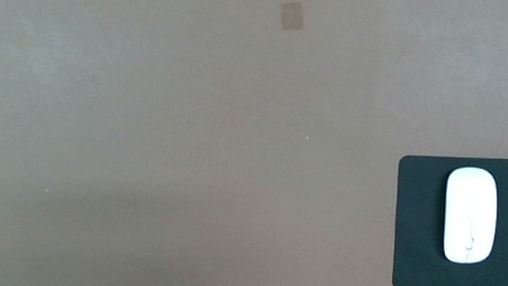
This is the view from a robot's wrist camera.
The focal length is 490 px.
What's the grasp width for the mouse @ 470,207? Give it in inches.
2.4
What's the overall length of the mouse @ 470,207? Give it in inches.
4.4
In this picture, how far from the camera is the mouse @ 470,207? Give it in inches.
21.8
